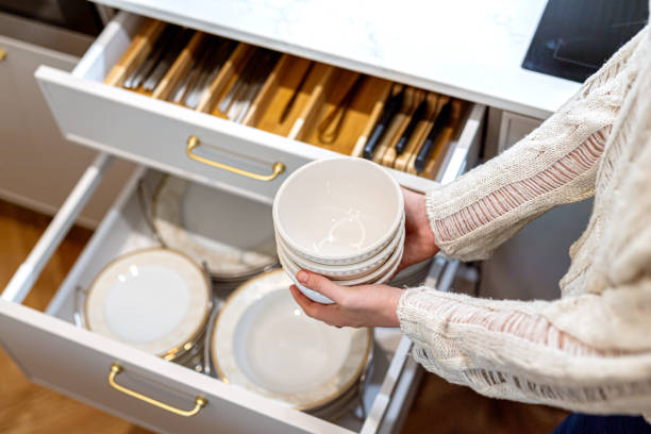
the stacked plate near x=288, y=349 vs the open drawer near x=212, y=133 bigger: The open drawer
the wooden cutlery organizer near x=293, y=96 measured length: 0.6m
